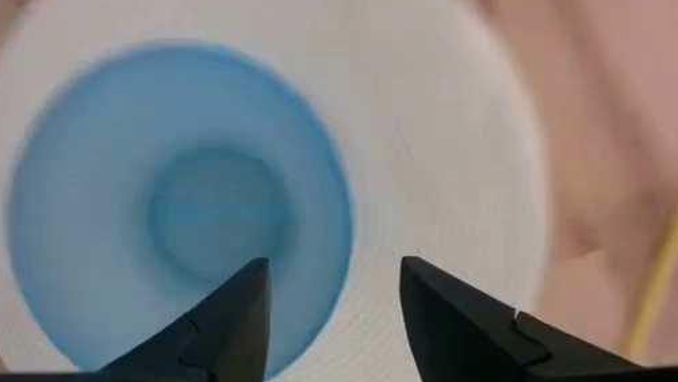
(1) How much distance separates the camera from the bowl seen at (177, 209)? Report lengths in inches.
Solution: 10.8 in
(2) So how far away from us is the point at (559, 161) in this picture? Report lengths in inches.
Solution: 10.5 in
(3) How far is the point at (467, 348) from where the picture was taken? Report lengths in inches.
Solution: 3.2 in
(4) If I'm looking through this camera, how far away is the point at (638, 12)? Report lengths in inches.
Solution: 10.5 in
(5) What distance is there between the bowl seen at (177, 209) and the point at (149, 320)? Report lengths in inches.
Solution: 2.8 in
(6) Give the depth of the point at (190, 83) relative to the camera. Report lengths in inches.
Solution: 9.0 in
